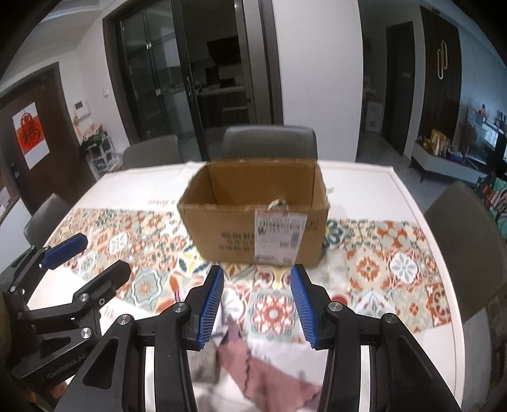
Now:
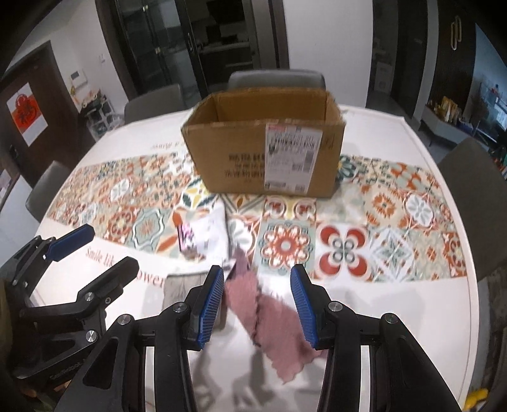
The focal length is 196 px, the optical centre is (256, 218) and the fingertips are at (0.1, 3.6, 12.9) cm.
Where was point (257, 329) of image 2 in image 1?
[247, 385]
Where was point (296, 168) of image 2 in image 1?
[283, 245]
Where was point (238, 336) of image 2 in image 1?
[231, 391]
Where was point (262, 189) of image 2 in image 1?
[252, 260]
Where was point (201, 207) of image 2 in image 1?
[196, 274]
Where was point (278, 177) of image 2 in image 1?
[267, 252]
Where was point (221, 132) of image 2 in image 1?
[214, 214]
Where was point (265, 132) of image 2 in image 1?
[254, 217]
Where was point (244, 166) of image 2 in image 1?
[235, 242]
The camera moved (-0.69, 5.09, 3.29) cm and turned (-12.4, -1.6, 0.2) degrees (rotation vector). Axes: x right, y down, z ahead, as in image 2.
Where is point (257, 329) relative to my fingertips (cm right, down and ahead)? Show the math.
Same point in image 1: (247, 385)
Lens distortion: too large to triangulate
Depth ≈ 21.5 cm
Right of the camera ≈ 0.2 cm
Down from the camera ≈ 13.8 cm
Offset = (right, down, depth) − fingertips = (0.2, 13.8, 21.5) − (0.1, 3.6, 12.9) = (0.1, 10.2, 8.6) cm
Between the fingers? no
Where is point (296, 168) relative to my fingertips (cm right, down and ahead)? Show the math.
Same point in image 1: (283, 245)
Lens distortion: too large to triangulate
Depth ≈ 28.5 cm
Right of the camera ≈ 6.0 cm
Down from the camera ≈ -7.6 cm
Offset = (right, down, depth) − fingertips = (6.0, -7.6, 28.5) − (0.1, 3.6, 12.9) = (5.9, -11.2, 15.6) cm
Between the fingers? no
